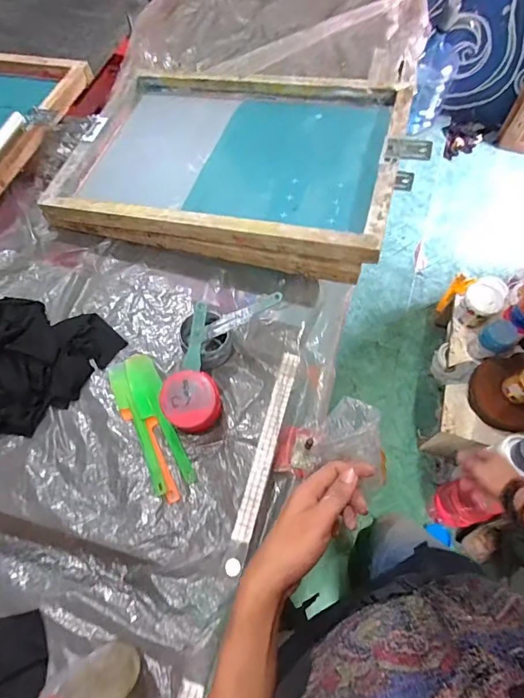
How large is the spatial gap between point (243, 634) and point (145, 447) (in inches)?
15.22

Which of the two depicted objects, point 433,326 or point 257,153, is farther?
point 433,326

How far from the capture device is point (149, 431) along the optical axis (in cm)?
70.5

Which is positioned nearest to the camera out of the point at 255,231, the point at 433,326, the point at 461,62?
the point at 255,231

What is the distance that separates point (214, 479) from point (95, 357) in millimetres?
314

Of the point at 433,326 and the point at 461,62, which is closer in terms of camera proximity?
the point at 433,326

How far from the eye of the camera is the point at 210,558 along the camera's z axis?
2.063 feet

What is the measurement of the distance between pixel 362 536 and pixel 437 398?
817 mm

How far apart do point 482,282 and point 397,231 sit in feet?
2.40

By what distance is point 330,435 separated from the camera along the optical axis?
0.73m

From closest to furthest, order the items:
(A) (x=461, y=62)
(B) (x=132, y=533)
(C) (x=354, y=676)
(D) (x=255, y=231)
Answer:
(C) (x=354, y=676) < (B) (x=132, y=533) < (D) (x=255, y=231) < (A) (x=461, y=62)

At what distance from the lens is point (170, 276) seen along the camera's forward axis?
862 millimetres

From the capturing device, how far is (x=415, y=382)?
172.2 cm

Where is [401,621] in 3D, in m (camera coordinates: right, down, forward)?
(0.117, 0.227, 0.351)

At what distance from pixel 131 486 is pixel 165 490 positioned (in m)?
0.06

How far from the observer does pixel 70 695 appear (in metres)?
0.44

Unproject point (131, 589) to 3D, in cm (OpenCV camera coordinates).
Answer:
(-19.1, 35.2, 61.4)

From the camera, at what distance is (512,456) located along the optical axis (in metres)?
1.15

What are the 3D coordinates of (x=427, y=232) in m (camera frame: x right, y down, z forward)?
(0.843, -0.591, 2.139)

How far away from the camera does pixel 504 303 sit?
58.85 inches

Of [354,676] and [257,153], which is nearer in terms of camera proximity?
[354,676]

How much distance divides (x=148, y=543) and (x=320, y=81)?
3.252 ft

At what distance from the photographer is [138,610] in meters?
0.60
